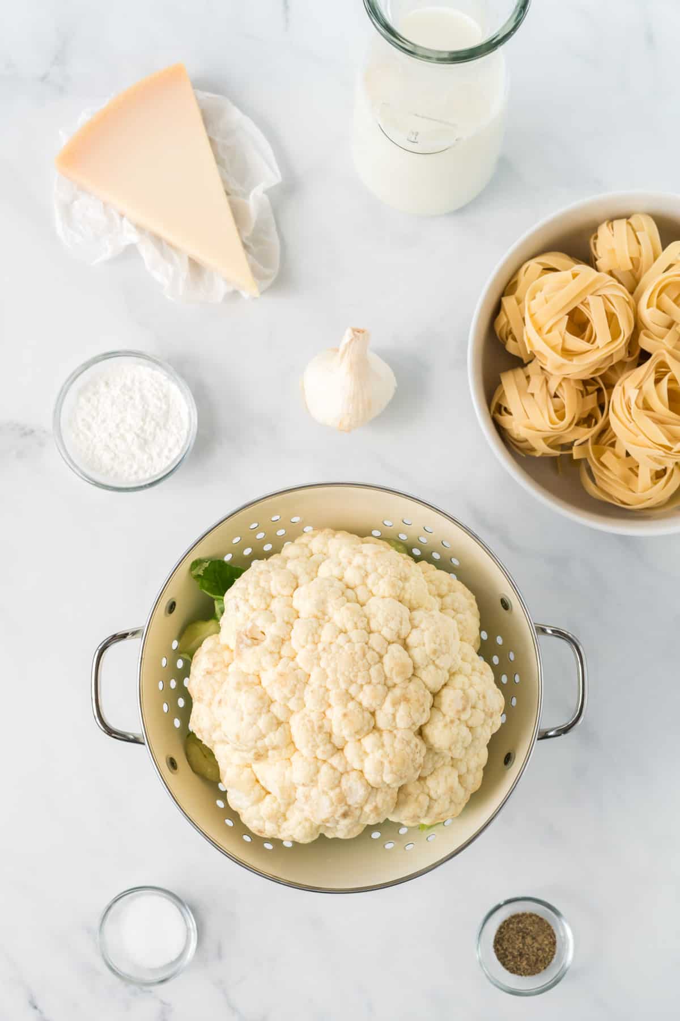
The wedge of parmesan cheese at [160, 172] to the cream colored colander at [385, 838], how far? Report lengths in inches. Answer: 17.4 in
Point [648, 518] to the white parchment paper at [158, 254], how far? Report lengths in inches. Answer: 13.8 in
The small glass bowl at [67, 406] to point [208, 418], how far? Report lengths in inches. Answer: 3.5 in
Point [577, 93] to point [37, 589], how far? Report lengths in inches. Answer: 18.8 in
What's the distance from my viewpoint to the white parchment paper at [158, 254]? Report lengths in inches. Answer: 33.5 in
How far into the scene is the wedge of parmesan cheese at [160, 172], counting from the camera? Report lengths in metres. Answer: 0.848 m
